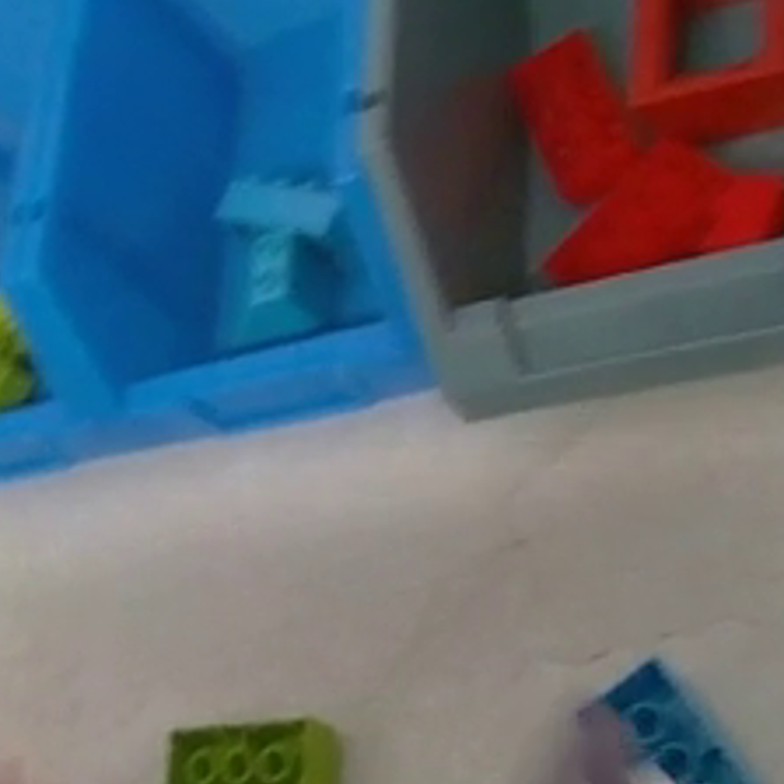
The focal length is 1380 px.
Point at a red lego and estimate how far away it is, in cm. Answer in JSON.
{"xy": [568, 96], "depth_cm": 52.2}
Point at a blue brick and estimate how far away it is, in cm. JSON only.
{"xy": [670, 726], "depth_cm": 42.2}
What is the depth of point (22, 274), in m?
0.527
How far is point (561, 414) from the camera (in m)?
0.506
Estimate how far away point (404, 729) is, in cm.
49.7
